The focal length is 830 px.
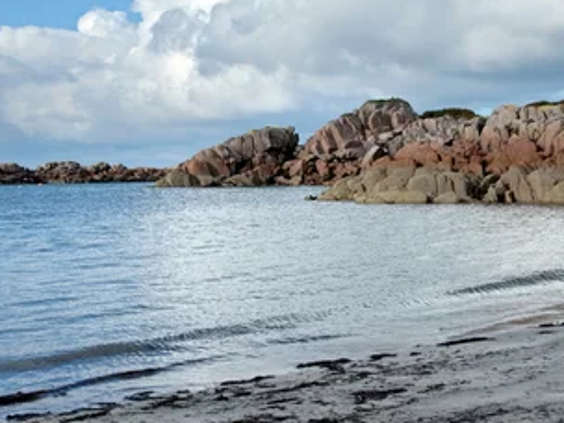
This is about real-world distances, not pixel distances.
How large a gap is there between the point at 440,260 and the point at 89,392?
66.3 feet

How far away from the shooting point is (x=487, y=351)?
47.0ft

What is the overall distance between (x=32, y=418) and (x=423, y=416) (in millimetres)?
5650

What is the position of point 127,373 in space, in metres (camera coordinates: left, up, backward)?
(2.75, -2.88, -15.15)

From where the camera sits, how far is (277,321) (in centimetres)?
2002

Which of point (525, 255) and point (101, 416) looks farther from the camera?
point (525, 255)

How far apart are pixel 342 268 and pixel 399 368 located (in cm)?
1702

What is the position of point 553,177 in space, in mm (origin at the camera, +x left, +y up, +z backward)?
(-22965, 2873, -68879)

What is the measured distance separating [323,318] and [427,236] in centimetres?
2322

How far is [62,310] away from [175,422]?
12549 mm

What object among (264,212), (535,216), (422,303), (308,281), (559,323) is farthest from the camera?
(264,212)

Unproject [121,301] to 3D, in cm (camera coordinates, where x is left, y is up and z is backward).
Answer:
(455, -254, -2410)

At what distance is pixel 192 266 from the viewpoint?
32650mm

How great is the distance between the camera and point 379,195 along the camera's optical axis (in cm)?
7911

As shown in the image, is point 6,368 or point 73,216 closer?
point 6,368

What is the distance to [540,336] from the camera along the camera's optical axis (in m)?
15.4

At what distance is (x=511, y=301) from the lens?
21927 mm

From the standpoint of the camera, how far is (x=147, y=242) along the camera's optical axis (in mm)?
45017

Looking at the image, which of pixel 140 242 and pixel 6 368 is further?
pixel 140 242

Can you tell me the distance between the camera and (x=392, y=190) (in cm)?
7820

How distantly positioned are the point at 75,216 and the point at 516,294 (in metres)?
55.8

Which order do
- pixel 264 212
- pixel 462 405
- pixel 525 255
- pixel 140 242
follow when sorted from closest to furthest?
1. pixel 462 405
2. pixel 525 255
3. pixel 140 242
4. pixel 264 212

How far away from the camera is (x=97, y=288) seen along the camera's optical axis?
27111 millimetres
